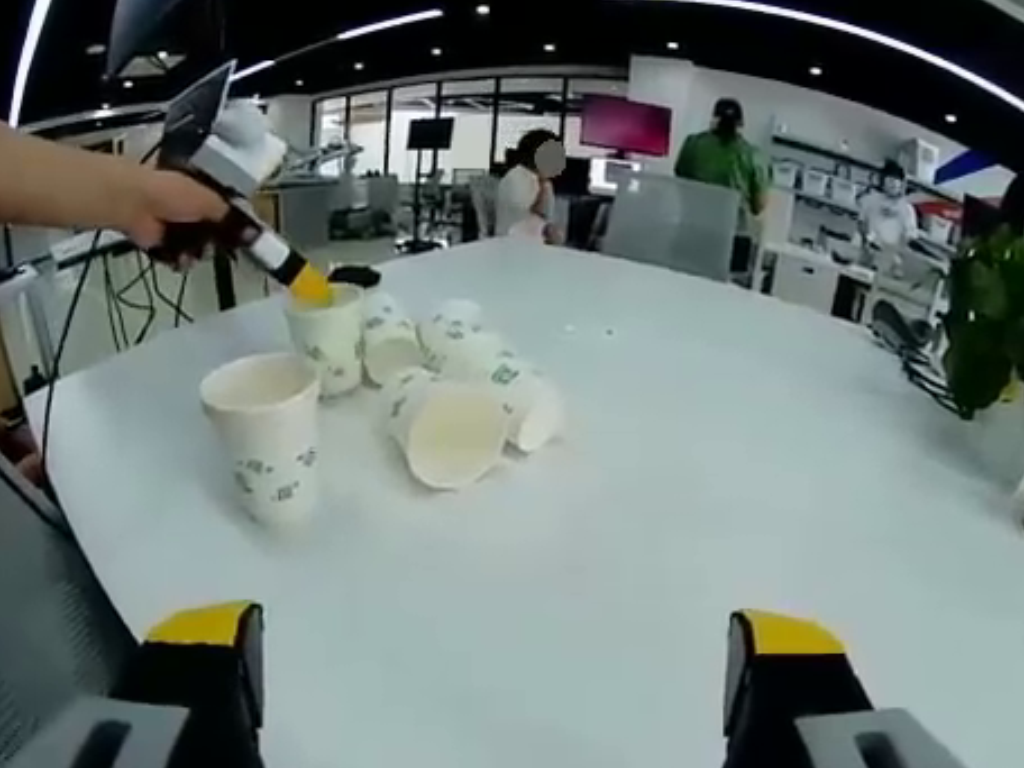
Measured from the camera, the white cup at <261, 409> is 23 cm away.
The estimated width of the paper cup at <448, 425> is 8 cm.
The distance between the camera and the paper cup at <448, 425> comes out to 30 cm.
